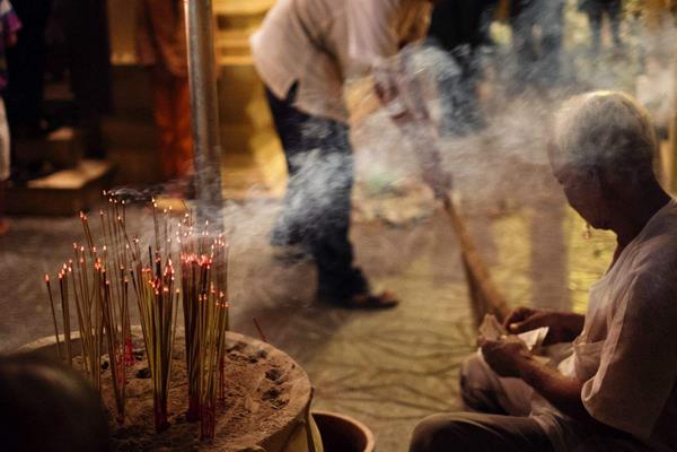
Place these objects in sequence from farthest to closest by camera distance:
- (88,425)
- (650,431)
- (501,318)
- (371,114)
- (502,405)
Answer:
(371,114) > (501,318) > (502,405) > (650,431) > (88,425)

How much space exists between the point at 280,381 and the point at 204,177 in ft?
2.70

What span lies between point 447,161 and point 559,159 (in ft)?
20.0

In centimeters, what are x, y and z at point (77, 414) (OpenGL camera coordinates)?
(-48, -35, -162)

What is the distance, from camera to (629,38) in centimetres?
767

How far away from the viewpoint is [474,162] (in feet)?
32.9

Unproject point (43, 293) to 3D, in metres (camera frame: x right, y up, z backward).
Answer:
(-1.79, -0.41, -5.36)

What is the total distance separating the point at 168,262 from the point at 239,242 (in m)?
4.23

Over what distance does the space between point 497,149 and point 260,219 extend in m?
3.51

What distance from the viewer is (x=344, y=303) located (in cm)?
556

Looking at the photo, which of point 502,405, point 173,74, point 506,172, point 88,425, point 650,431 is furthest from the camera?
point 506,172

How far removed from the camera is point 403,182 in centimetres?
841

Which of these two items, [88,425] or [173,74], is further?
[173,74]

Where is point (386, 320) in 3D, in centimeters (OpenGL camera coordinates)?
(29, -57, -530)

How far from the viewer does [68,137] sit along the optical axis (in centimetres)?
821

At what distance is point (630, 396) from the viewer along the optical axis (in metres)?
2.23

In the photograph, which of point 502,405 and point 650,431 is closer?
point 650,431

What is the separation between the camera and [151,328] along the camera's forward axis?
7.63 ft

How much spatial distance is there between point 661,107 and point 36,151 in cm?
546

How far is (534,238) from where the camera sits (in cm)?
704

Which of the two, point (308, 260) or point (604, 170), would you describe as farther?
point (308, 260)

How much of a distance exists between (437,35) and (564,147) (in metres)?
8.03

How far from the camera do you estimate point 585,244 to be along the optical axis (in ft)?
22.2
